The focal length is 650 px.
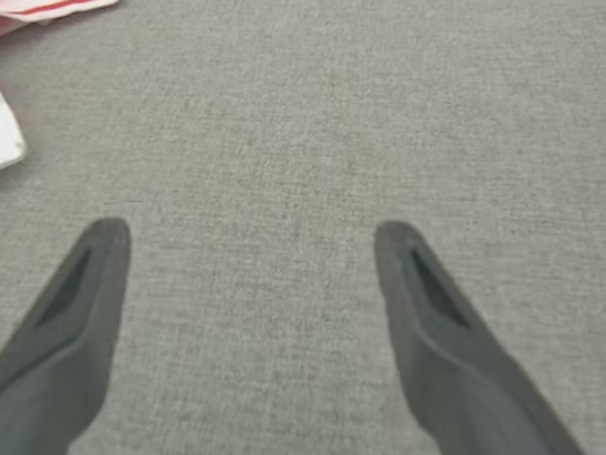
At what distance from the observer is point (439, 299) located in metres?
0.089

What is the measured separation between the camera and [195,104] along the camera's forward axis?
0.228 metres

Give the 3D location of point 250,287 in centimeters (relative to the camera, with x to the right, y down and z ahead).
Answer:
(-1.4, 1.6, 17.4)

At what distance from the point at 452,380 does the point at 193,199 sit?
0.433ft

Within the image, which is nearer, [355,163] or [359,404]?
[359,404]

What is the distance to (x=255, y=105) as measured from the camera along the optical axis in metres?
0.226

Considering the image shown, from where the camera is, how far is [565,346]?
15.9 centimetres

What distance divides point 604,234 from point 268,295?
9.3cm

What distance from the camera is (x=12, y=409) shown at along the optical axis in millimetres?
70

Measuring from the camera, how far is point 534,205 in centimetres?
18.7

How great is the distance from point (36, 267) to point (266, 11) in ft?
0.504

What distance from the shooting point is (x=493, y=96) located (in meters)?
0.222

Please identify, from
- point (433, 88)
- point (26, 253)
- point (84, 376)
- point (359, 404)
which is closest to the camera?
point (84, 376)

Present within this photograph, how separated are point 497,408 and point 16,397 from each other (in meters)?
0.054

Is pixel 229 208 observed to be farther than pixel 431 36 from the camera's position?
No

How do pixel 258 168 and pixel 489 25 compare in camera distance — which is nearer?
pixel 258 168

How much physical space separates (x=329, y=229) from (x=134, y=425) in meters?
0.074

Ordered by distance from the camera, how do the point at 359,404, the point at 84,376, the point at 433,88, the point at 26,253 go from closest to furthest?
the point at 84,376 → the point at 359,404 → the point at 26,253 → the point at 433,88

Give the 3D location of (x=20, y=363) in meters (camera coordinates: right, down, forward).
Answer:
(-0.033, 0.016, 0.075)

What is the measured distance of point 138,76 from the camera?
243 millimetres

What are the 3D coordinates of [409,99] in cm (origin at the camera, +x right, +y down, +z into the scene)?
(3.7, -4.5, 22.4)

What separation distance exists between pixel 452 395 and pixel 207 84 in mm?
183

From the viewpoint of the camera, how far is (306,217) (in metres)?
0.189
